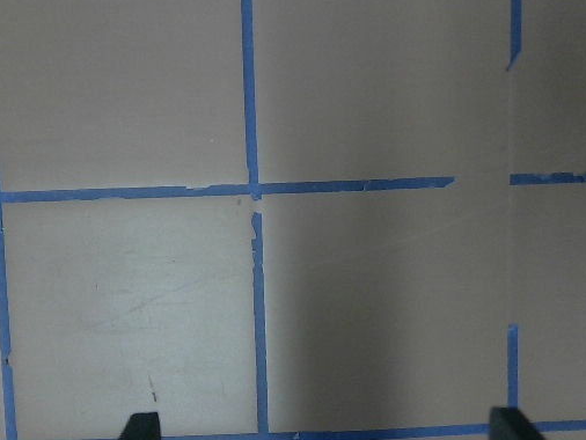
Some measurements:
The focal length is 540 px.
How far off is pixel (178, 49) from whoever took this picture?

48.7 centimetres

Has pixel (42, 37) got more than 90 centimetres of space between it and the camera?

no

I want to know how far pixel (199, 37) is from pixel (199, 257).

20.1 centimetres

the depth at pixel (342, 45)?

49.2 centimetres

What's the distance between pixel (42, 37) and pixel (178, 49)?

12.4 centimetres

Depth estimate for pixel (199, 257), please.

50.1 centimetres

